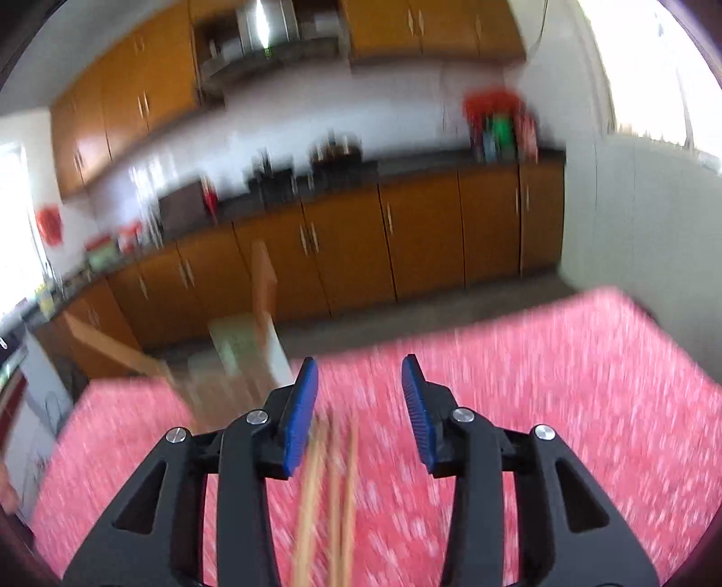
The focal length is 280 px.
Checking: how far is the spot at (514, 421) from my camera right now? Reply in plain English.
Looks like 0.26 m.
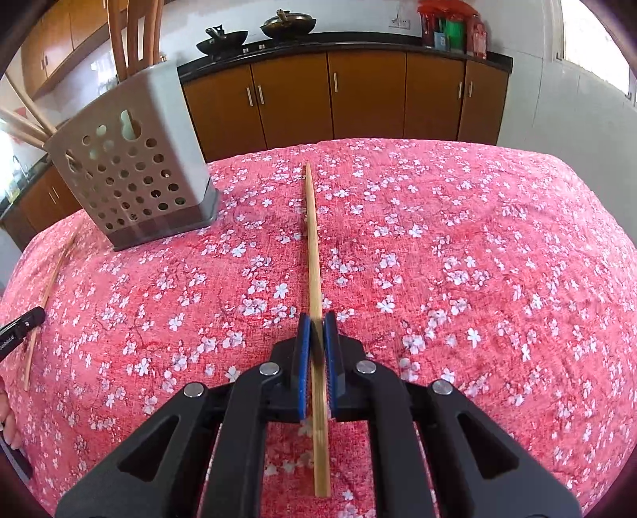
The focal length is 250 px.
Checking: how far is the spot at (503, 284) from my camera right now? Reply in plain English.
Looks like 0.13 m.
